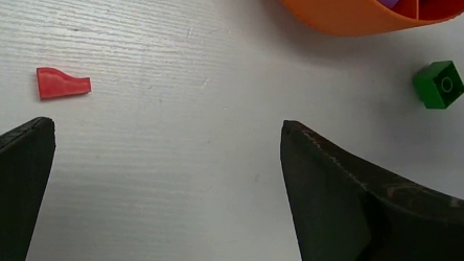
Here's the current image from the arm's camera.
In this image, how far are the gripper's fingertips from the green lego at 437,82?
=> About 31.2 cm.
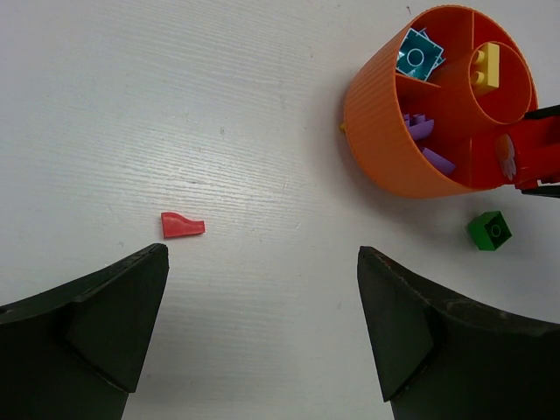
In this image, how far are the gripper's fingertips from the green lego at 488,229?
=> About 31.9 cm.
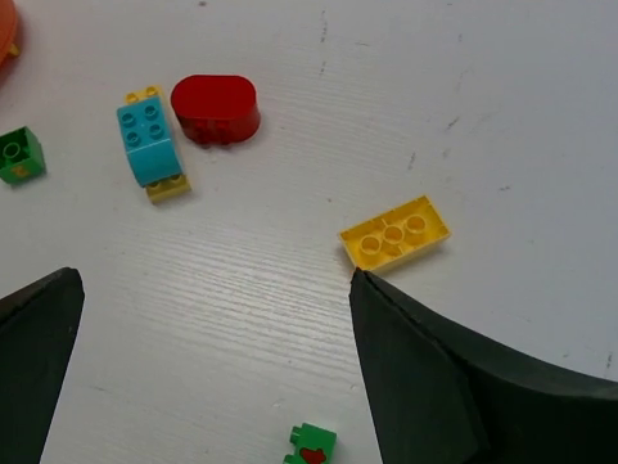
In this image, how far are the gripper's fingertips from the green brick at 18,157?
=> About 29.3 cm.
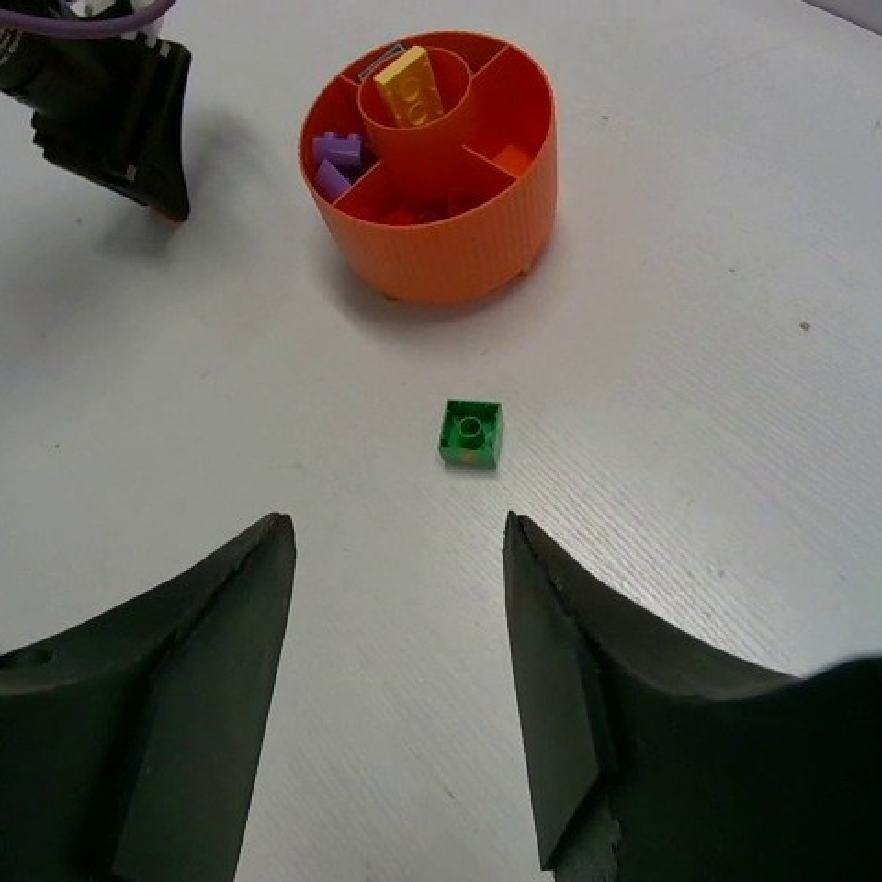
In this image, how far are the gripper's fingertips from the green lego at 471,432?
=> About 27.5 cm.
